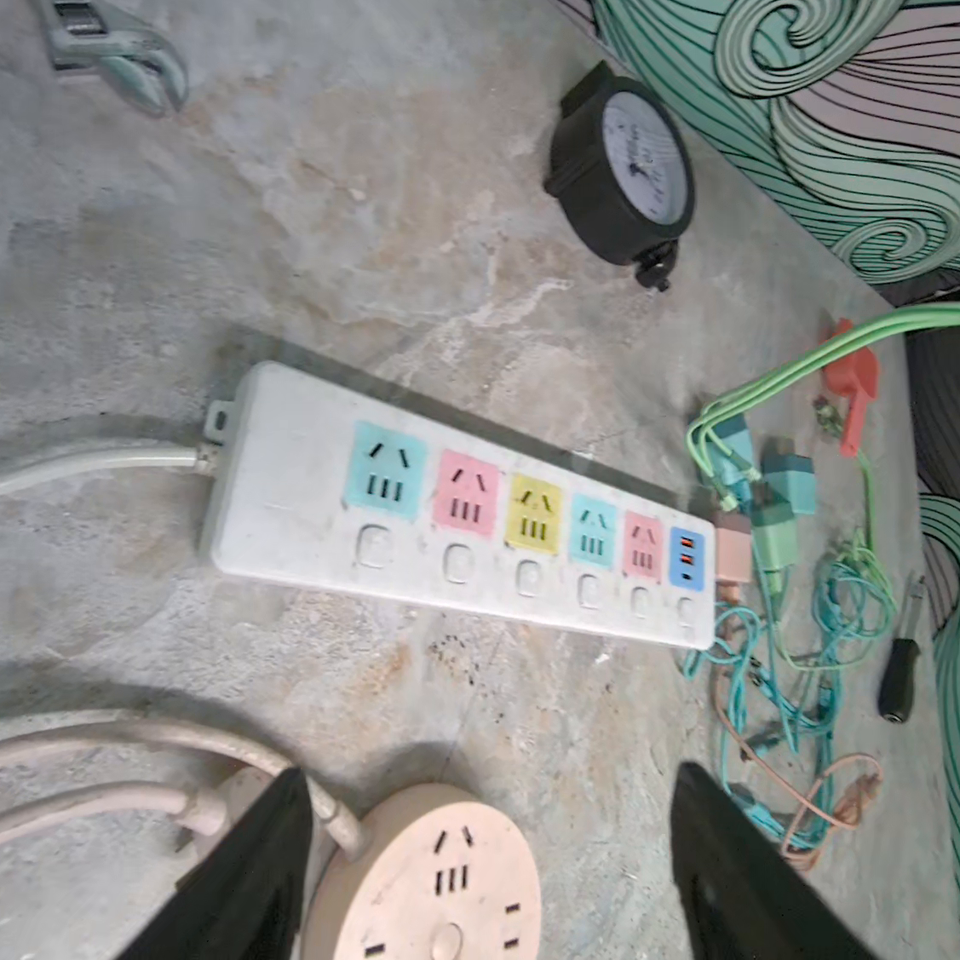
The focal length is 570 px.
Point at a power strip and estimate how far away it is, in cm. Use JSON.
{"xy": [457, 522], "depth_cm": 26.4}
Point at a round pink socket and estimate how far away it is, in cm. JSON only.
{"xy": [431, 876], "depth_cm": 23.4}
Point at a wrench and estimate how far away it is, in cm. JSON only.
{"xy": [103, 34], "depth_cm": 22.4}
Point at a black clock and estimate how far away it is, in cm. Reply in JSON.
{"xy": [625, 177], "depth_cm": 37.8}
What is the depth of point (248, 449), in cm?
21.4
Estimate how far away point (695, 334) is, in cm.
45.7
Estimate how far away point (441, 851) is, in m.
0.238
